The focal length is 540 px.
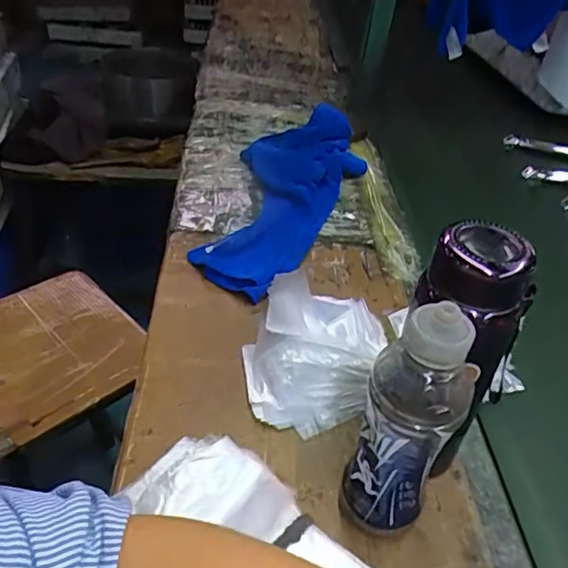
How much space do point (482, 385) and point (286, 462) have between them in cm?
18.7

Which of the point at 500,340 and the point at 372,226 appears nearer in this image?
the point at 500,340

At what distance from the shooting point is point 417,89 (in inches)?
42.12

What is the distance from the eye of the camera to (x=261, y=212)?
78.9 centimetres

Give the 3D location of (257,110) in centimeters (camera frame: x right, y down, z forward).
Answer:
(-5.6, -35.9, 112.4)

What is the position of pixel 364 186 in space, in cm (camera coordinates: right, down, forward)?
(13.3, -16.0, 89.1)

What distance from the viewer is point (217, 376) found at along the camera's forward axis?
1.871ft

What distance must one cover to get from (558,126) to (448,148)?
282mm

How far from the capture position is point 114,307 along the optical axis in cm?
91.9

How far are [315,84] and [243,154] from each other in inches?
18.94

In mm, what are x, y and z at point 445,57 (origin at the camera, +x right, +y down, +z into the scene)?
(304, -427, 1022)

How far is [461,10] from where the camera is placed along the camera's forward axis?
945mm

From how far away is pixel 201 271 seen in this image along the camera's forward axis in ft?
2.262

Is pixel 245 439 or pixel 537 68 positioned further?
pixel 537 68

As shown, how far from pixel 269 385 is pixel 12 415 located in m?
0.415

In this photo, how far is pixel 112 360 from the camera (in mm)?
821

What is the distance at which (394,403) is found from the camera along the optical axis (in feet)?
1.234

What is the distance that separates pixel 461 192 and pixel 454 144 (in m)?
0.146

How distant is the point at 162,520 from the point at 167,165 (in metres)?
1.051

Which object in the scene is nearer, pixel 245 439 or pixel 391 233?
pixel 245 439

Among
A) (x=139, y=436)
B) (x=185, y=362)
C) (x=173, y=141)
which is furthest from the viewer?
(x=173, y=141)

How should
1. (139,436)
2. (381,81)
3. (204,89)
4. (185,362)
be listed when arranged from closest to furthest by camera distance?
(139,436)
(185,362)
(381,81)
(204,89)

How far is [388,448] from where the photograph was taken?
0.383m
